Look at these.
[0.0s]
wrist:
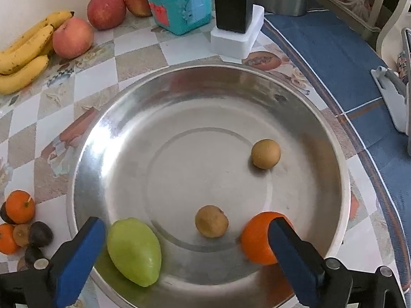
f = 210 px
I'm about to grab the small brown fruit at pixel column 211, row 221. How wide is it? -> 2.5 centimetres
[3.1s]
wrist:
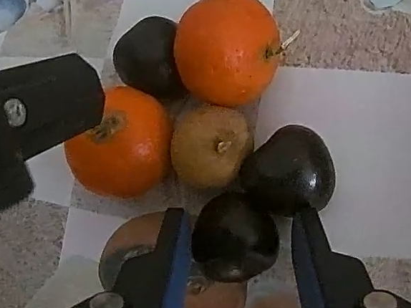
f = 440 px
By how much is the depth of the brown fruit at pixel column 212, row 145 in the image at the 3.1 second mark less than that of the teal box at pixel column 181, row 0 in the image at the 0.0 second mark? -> 9.5 centimetres
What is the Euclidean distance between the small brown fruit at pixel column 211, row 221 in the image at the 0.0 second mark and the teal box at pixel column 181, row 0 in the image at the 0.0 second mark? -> 26.1 centimetres
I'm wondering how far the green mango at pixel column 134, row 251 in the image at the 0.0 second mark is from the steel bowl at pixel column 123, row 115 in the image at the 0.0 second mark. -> 12.8 centimetres
